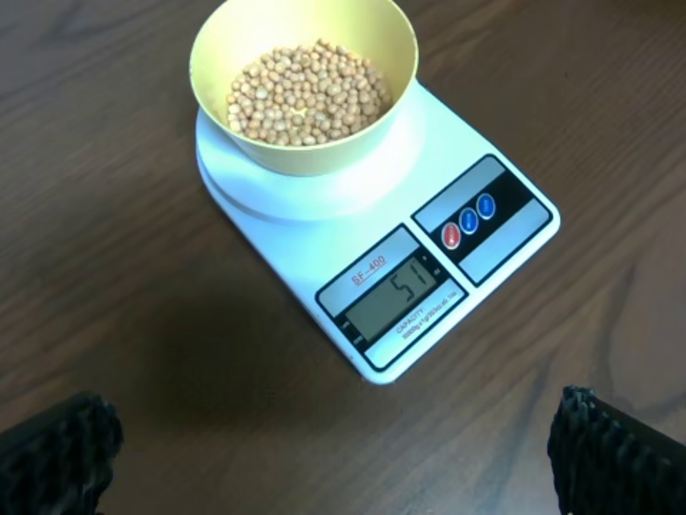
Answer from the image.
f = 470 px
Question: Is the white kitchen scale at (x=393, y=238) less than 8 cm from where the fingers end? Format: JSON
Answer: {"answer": false}

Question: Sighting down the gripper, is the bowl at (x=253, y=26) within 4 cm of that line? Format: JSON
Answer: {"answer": false}

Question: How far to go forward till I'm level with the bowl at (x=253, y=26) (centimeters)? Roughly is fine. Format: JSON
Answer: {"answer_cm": 23}

